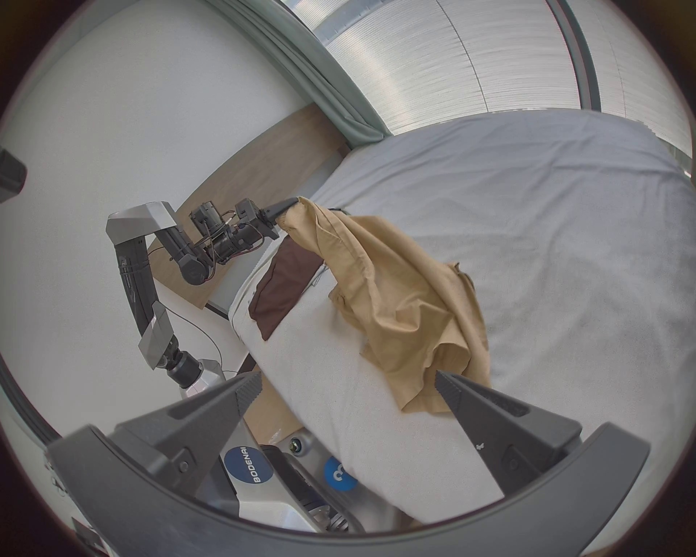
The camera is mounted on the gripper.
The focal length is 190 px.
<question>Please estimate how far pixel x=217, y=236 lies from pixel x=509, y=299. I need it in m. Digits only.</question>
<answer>0.538</answer>
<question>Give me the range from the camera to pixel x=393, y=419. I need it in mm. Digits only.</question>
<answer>240</answer>
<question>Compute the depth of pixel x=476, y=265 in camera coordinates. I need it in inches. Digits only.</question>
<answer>11.8</answer>
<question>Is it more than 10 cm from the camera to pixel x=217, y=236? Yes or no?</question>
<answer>yes</answer>
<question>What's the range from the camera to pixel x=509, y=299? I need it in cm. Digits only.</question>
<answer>23.6</answer>
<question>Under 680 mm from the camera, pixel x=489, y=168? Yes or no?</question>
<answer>yes</answer>
